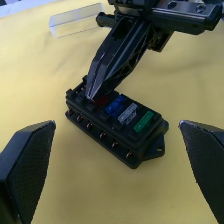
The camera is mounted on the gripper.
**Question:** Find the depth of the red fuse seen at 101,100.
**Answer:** Close to 0.16 m.

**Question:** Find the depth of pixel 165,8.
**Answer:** Close to 0.13 m.

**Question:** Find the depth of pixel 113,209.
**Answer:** Close to 0.14 m.

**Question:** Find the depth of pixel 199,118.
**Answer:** Close to 0.17 m.

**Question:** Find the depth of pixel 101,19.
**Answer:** Close to 0.19 m.

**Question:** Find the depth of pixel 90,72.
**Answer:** Close to 0.15 m.

